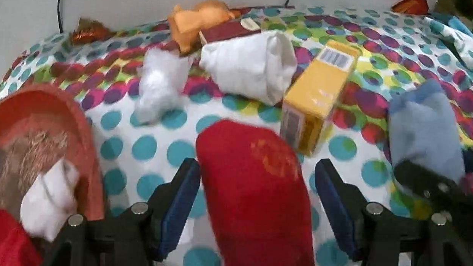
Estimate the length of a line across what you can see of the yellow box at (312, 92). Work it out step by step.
Physical span ≈ 3.0 cm
Endpoints: (294, 83), (335, 103)
Span in the image = sqrt((335 - 294)^2 + (103 - 83)^2) = 46 px
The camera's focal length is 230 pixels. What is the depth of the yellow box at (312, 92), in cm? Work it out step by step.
Depth = focal length * physical span / span in the image = 230 * 3.0 / 46 = 15.0 cm
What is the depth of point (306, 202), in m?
0.123
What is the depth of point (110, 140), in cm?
17.9
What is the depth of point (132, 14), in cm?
30.4
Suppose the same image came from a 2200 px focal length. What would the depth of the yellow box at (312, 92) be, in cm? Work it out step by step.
Depth = focal length * physical span / span in the image = 2200 * 3.0 / 46 = 143.5 cm
